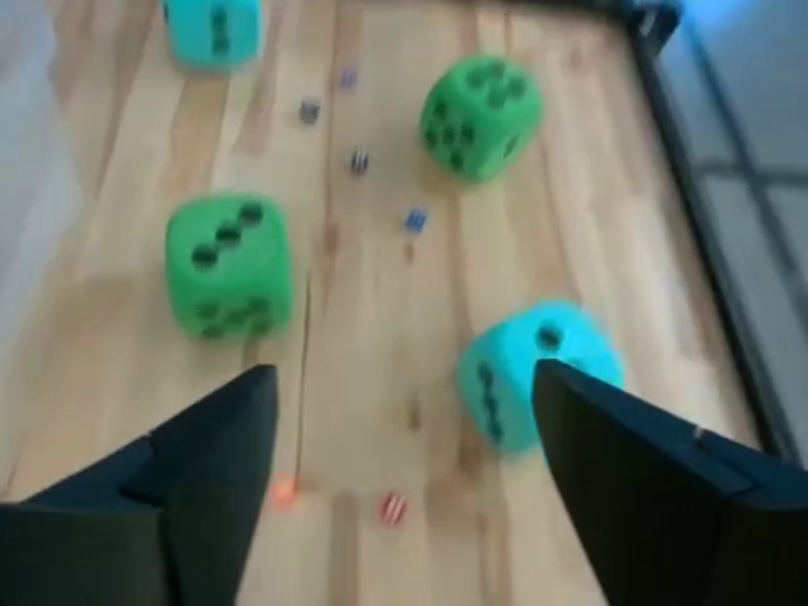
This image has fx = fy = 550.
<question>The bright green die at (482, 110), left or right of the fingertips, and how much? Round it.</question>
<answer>Right by 3 inches</answer>
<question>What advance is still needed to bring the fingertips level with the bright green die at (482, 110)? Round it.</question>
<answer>15 inches</answer>
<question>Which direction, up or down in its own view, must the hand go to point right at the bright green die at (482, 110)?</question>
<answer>Up</answer>
